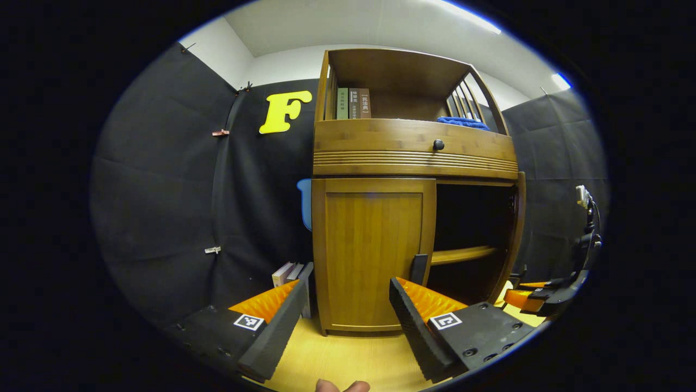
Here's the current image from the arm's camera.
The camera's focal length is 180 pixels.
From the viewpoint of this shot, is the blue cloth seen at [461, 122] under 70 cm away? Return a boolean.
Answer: True
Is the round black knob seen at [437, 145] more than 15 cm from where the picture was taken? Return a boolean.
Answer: True
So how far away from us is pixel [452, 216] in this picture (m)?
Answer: Depth: 0.642 m.
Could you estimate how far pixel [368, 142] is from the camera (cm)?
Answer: 37.3 cm from the camera.
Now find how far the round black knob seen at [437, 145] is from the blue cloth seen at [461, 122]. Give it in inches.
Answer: approx 8.8 in
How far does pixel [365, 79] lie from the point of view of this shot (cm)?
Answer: Somewhere near 61.0 cm.
